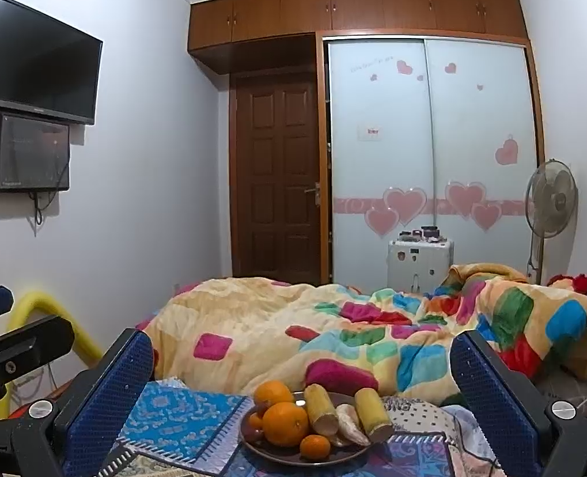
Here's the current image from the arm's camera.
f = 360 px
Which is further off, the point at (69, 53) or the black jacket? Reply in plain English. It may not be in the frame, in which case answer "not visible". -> not visible
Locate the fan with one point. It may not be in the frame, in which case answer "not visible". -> (549, 200)
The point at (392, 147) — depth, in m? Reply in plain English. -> The camera is 2.21 m from the point at (392, 147).
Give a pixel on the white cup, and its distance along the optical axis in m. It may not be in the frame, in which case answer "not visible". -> not visible
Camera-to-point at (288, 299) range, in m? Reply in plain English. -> The camera is 1.22 m from the point at (288, 299).
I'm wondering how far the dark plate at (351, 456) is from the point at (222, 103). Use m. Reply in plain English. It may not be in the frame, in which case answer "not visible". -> Best guess: 3.15 m.
